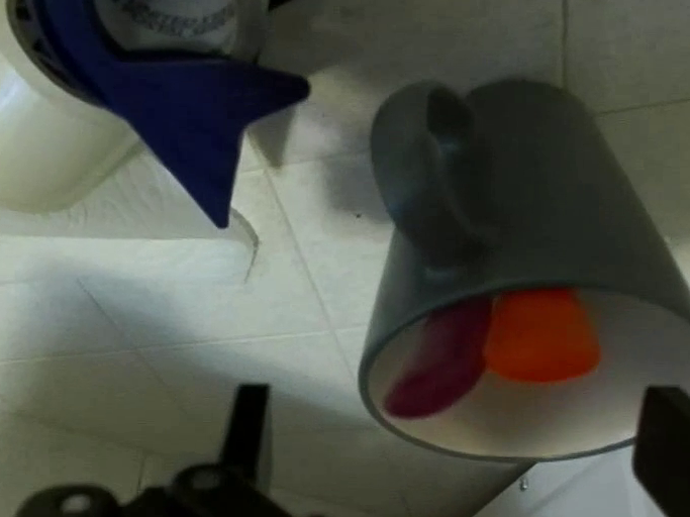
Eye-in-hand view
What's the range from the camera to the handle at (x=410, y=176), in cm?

The range from the camera to the handle at (x=410, y=176) is 16.9 centimeters.

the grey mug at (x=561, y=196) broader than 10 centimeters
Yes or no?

no

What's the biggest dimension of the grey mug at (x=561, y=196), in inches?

Based on the photo, the length of the grey mug at (x=561, y=196) is estimated at 4.7 inches.

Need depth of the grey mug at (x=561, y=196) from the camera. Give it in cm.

From the viewpoint of this photo, the grey mug at (x=561, y=196) is 18.9 centimeters away.

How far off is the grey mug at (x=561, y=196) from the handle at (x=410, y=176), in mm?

In the real scene, the handle at (x=410, y=176) and the grey mug at (x=561, y=196) are separated by 46 millimeters, point to point.

